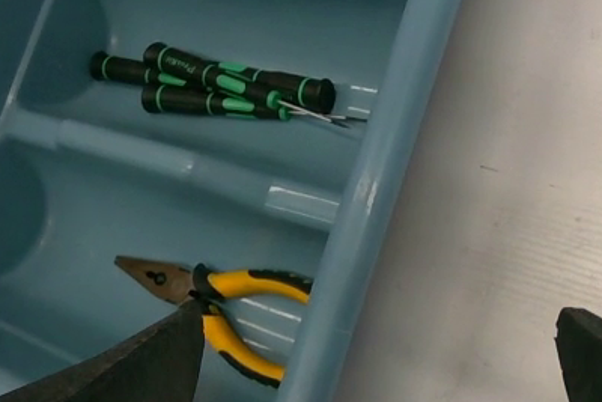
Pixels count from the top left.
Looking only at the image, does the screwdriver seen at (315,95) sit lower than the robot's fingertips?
No.

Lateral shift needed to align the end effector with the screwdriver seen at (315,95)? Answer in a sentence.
The lateral move that lines the hand up with the screwdriver seen at (315,95) is 3.4 cm to the left.

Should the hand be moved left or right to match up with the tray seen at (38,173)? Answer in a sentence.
In this image, the tray sits on the gripper's left.

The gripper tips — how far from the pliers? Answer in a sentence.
The pliers are located 21.9 cm from the end effector's fingertips.

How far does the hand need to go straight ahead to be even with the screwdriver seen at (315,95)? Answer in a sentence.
The axial distance from the jaws to the screwdriver seen at (315,95) is 18.9 cm.

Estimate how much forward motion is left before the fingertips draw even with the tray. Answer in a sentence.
Looking down the gripper's axis, the fingertips are behind the tray by 19.7 cm.

